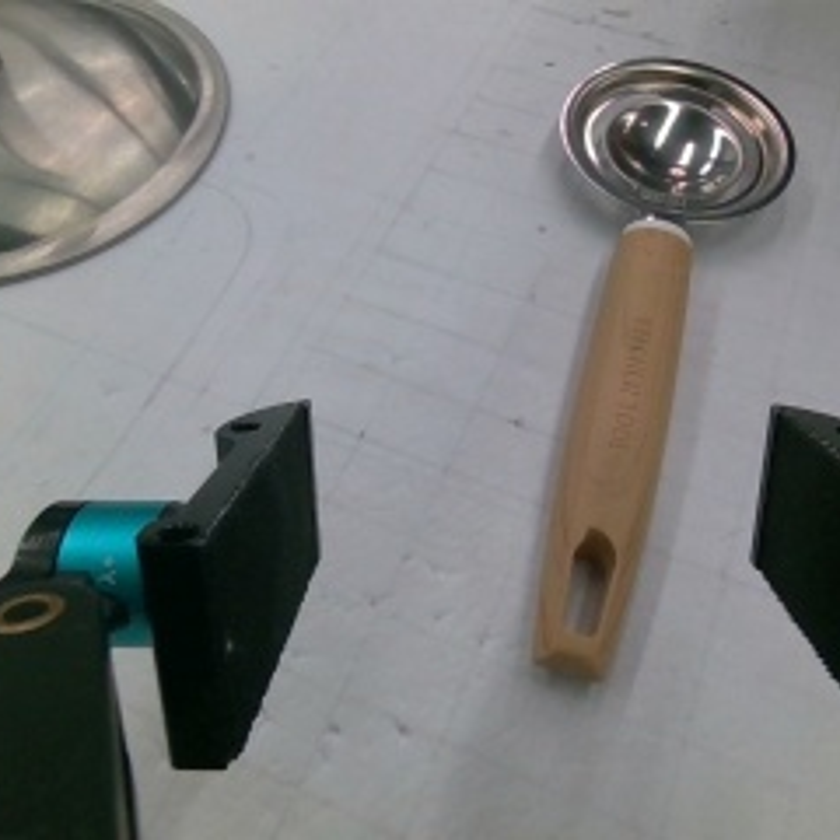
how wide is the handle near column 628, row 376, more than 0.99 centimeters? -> yes
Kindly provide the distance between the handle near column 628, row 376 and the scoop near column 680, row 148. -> 10.0 centimeters
